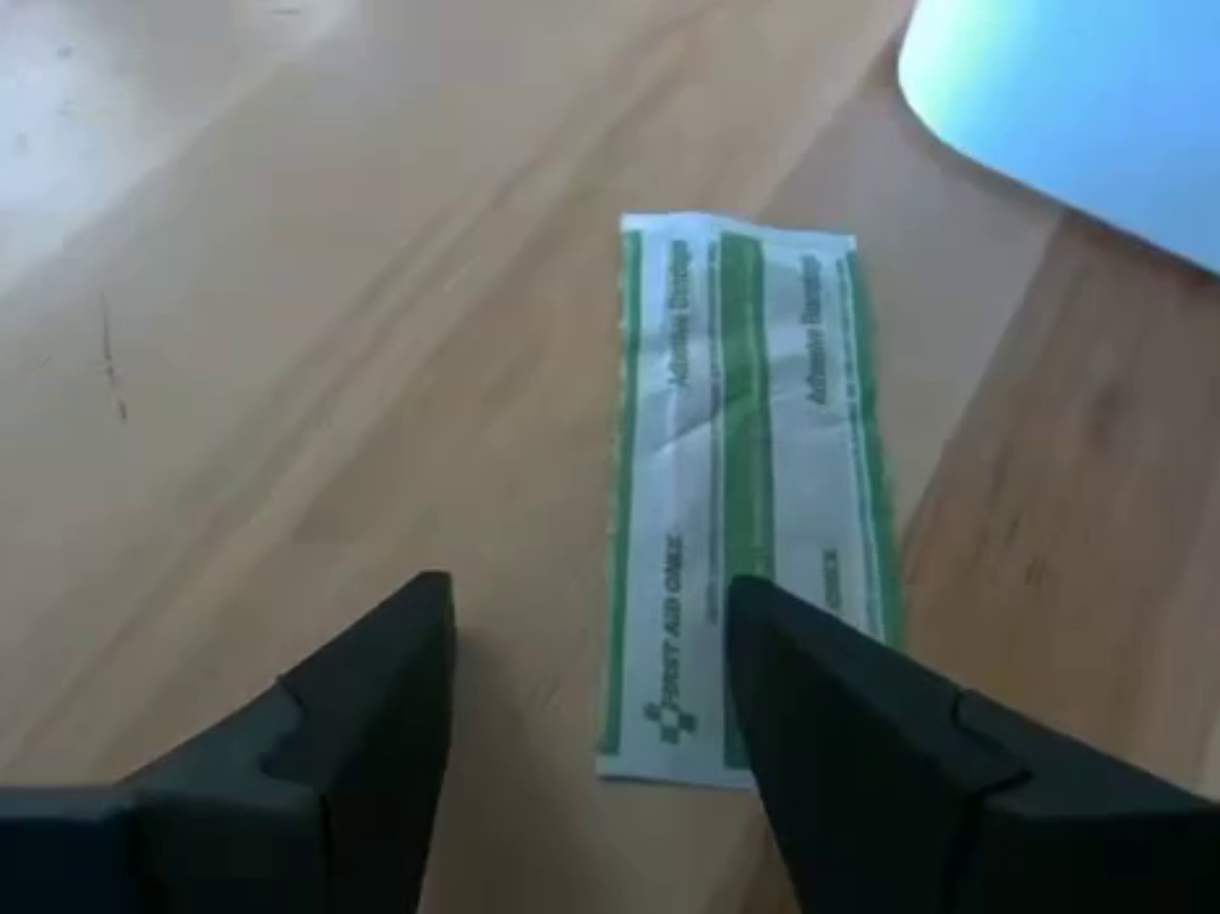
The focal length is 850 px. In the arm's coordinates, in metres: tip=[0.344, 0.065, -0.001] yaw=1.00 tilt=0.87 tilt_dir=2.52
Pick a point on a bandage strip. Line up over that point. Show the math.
Bandage strip: at (748, 484)
Where the gripper would land: (606, 626)
Offset right in the picture ≈ 0.020 m
Offset up in the picture ≈ 0.019 m
Picture right, in the arm's axes = (cos(yaw), sin(yaw)) = (cos(1.00), sin(1.00)) = (0.540, 0.841)
Picture up, in the arm's axes = (-sin(yaw), cos(yaw)) = (-0.841, 0.540)
Move = offset right × picture right + offset up × picture up = 0.020 × (0.540, 0.841) + 0.019 × (-0.841, 0.540) = (-0.005, 0.027) m
Target = tip + move = (0.344, 0.065) + (-0.005, 0.027) = (0.339, 0.092) m
Length of the move = √((-0.005)² + 0.027²) = 0.027 m
Lined up to begin with (within 0.02 m)? 0.027 ≥ 0.02, so no
